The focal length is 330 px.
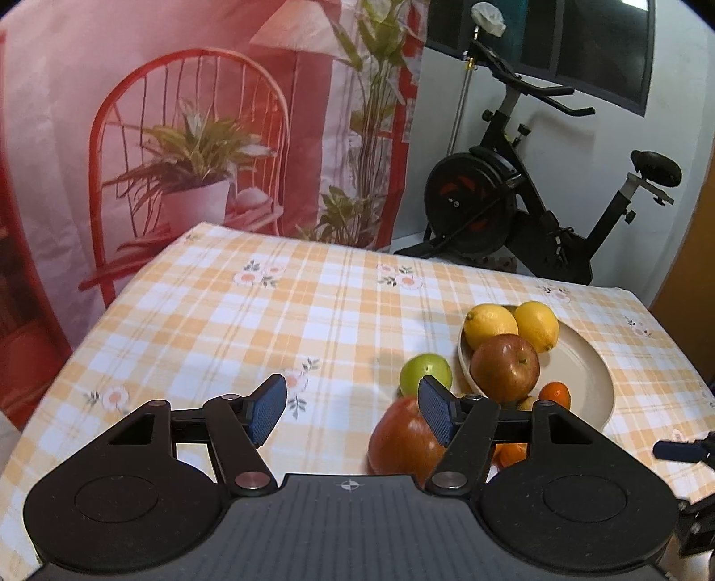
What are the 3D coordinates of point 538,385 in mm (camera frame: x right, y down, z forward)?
(199, 88, 305)

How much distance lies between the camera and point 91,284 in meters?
0.43

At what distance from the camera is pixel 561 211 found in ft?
4.10

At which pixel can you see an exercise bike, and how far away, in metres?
[532, 193], 1.114 metres

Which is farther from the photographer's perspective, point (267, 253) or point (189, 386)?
point (267, 253)

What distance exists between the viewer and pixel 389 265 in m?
0.48

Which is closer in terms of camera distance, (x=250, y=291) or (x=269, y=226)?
(x=250, y=291)

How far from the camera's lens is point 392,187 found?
0.99 metres

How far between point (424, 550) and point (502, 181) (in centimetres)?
137.5

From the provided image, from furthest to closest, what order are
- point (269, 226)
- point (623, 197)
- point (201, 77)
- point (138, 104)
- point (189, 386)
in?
point (623, 197)
point (269, 226)
point (201, 77)
point (138, 104)
point (189, 386)

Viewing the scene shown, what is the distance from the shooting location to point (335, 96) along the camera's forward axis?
0.66 metres

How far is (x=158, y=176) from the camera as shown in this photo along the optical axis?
454 mm

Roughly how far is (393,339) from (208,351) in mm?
191

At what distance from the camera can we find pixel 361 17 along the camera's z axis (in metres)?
0.57

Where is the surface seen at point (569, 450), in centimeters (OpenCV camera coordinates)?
(5.2, 3.5, 6.1)

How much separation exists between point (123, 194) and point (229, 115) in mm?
228

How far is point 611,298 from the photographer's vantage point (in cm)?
49.6

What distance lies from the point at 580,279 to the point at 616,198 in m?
0.35
